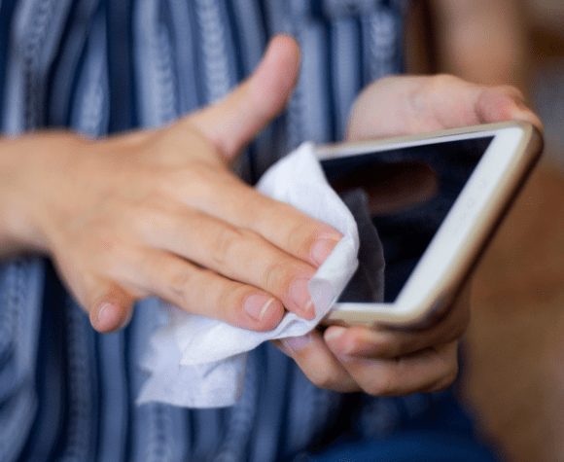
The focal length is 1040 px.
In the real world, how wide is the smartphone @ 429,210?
I'd put it at 72mm.

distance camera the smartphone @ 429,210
That's 393mm.

